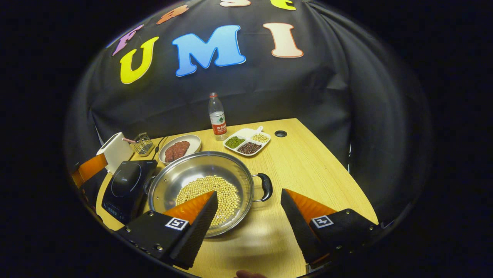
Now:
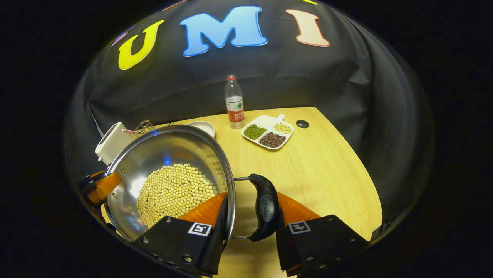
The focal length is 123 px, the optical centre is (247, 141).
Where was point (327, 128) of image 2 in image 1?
[305, 135]
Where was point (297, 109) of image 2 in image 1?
[278, 121]
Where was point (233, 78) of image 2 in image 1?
[214, 95]
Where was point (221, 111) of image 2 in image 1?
[208, 126]
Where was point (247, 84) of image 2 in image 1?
[230, 101]
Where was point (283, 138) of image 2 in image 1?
[259, 146]
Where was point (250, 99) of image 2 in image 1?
[233, 114]
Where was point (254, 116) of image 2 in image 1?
[236, 129]
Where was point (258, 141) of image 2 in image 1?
[236, 149]
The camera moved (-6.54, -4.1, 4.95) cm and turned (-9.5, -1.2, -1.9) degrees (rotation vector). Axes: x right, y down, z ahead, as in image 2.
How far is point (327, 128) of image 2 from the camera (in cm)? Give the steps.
In image 1: (305, 135)
Lens distortion: too large to triangulate
Estimated depth ≈ 42.7 cm
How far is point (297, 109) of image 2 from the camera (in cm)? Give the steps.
In image 1: (278, 121)
Lens distortion: too large to triangulate
Estimated depth ≈ 56.3 cm
